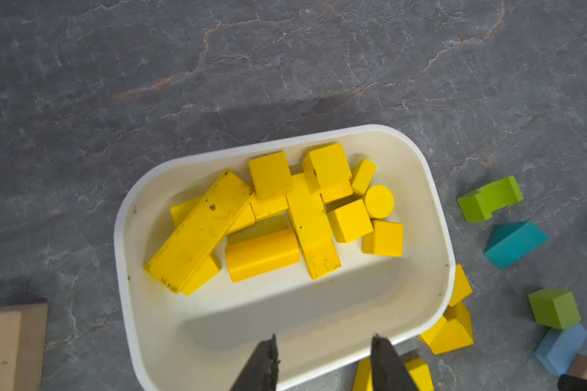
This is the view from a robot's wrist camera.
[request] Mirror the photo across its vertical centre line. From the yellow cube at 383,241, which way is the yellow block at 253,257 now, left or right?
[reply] Right
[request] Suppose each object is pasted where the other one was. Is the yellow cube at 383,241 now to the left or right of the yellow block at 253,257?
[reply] Left
